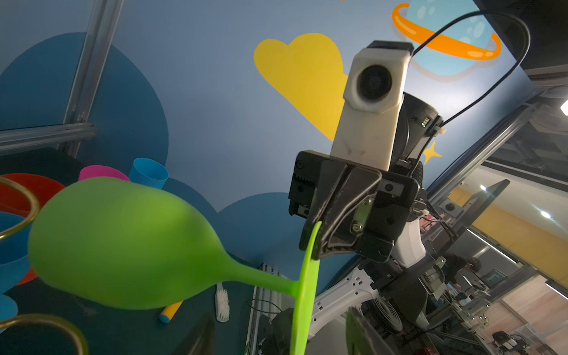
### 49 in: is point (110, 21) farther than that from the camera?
no

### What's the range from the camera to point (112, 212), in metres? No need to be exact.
0.12

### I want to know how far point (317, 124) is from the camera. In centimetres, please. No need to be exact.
64

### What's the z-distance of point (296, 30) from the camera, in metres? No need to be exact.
0.57

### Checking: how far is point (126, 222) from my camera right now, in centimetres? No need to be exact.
11

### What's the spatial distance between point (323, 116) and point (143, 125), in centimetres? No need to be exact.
54

